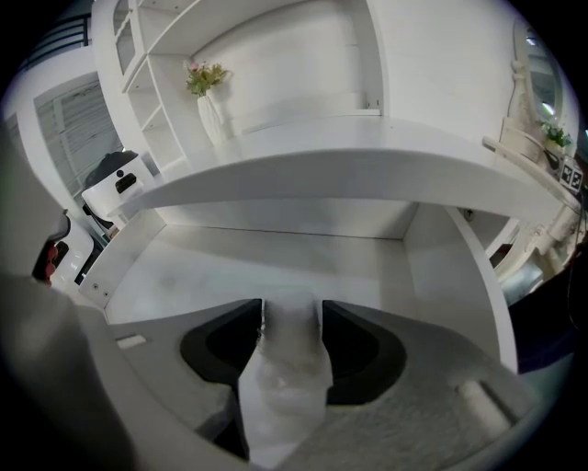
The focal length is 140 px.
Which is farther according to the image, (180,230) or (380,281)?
(180,230)

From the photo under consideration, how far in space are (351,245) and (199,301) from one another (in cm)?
20.6

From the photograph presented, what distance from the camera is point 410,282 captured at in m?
0.116

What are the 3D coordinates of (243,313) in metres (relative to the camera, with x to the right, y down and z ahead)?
(-0.029, 0.047, 0.073)

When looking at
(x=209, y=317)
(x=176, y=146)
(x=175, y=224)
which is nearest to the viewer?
(x=209, y=317)

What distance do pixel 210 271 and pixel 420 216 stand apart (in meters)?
0.265

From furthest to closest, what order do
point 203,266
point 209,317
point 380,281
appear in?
point 203,266, point 380,281, point 209,317

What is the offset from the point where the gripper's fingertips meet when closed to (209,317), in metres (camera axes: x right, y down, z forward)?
(-0.037, -0.008, -0.046)

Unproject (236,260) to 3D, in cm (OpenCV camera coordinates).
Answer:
(-7.8, 3.8, 18.4)

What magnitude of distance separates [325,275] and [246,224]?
0.469ft

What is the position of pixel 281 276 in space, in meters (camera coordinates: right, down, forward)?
(-0.012, 0.049, 0.154)

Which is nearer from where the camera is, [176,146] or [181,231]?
[181,231]

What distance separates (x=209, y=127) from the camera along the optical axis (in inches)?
17.69

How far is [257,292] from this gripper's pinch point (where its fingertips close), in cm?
5.1

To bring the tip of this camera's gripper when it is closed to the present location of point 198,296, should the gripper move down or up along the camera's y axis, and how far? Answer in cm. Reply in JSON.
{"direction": "down", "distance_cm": 2.9}

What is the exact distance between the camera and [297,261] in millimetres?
165

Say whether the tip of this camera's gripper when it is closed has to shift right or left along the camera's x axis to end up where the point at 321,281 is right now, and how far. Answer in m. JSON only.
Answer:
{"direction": "right", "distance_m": 0.037}

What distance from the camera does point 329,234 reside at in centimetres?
18.3

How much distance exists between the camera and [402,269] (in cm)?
12.9

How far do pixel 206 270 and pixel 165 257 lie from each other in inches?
5.41

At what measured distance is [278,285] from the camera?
0.482 feet

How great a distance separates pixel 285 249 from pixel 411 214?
158mm

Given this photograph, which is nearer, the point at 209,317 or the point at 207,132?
the point at 209,317

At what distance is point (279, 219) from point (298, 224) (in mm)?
26

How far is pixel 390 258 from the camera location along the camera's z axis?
14.3 centimetres

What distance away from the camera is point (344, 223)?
0.163m

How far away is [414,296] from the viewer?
0.345ft
